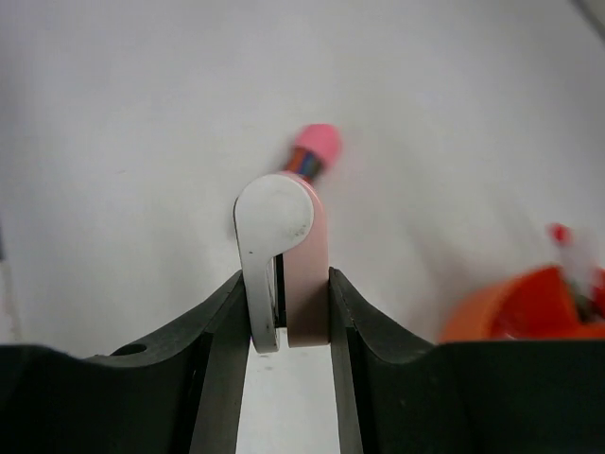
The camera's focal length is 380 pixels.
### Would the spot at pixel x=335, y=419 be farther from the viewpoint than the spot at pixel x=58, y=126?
Nope.

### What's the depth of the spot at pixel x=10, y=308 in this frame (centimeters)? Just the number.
31.0

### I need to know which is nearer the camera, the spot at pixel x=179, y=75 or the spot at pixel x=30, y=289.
spot at pixel x=30, y=289

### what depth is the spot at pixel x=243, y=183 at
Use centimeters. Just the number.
35.8

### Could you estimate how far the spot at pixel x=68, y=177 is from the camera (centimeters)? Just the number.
35.0

